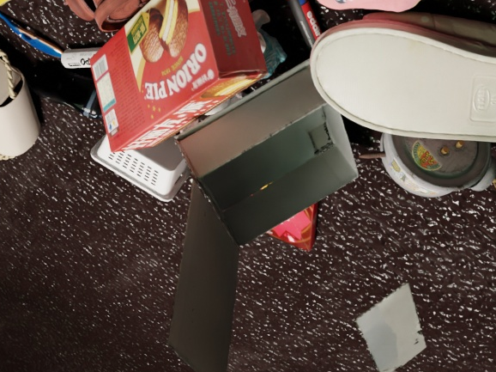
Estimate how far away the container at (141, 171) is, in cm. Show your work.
Opposite edges: (98, 140), (179, 189)
Real size across the line of sight ≈ 12.8 cm
Size in pixels = √((179 - 98)² + (189 - 140)²) = 95 px
Focal length ≈ 790 px
Distance from the camera = focal length × real size / size in pixels = 790 × 12.8 / 95 = 106.4 cm
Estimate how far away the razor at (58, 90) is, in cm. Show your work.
Opposite edges: (26, 72), (98, 103)
Real size across the line of sight ≈ 10.9 cm
Size in pixels = √((98 - 26)² + (103 - 72)²) = 78 px
Distance from the camera = focal length × real size / size in pixels = 790 × 10.9 / 78 = 110.4 cm
